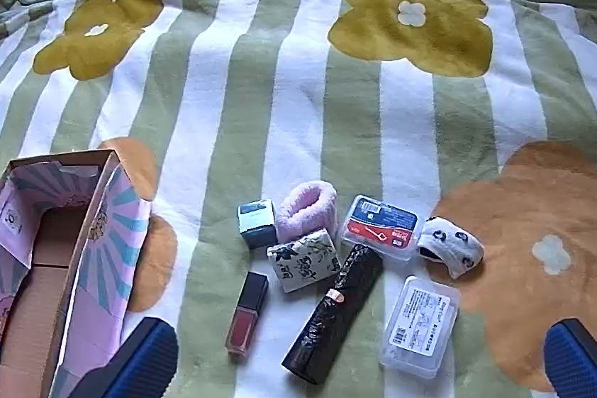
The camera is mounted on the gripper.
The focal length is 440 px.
How far away does the pink scrunchie sit from the point where this was shot (inches)? Roughly is fine. Answer in a sentence. -> The scene depth at the pink scrunchie is 18 inches.
Could you estimate how far the blanket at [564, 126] is from the camera (inches)? Roughly is fine. Answer in a sentence. -> Along the camera's viewing axis, the blanket is 19 inches out.
Please check if the pink scrunchie's width goes beyond 3 inches. Write 1 for yes and 0 for no. -> 0
